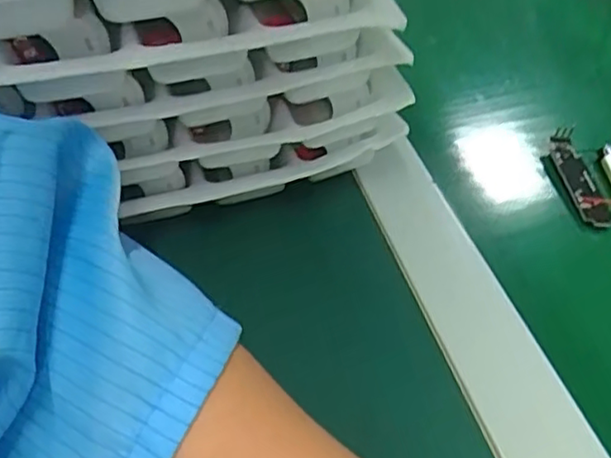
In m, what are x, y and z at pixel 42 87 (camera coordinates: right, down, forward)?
(-0.098, -0.053, 0.243)

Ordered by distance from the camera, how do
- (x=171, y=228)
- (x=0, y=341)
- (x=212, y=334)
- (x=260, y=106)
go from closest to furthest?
(x=0, y=341), (x=212, y=334), (x=260, y=106), (x=171, y=228)

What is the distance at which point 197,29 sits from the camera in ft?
0.883

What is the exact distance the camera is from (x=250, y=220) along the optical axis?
34.8cm

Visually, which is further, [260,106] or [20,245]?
[260,106]

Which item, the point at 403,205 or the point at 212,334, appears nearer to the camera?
the point at 212,334

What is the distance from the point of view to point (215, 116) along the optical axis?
292 millimetres

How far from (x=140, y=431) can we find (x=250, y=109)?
163 mm

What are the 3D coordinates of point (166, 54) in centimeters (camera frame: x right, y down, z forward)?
(-5.3, -6.7, 24.8)

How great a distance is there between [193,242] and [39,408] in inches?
6.38

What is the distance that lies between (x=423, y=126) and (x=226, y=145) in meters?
0.846

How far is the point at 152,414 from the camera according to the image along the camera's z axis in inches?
7.23

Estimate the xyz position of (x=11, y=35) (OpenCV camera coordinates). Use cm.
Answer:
(-11.0, -7.2, 24.4)

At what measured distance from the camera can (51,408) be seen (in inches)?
7.50

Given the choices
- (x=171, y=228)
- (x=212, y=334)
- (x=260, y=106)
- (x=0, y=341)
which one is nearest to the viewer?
(x=0, y=341)

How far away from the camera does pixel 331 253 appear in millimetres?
381

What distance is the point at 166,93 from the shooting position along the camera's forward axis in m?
0.275

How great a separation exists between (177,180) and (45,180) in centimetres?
11.9

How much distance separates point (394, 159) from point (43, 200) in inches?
7.68

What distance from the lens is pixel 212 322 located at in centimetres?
21.1

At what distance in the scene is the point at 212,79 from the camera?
27.3 cm

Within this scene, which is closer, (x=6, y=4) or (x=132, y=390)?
(x=132, y=390)
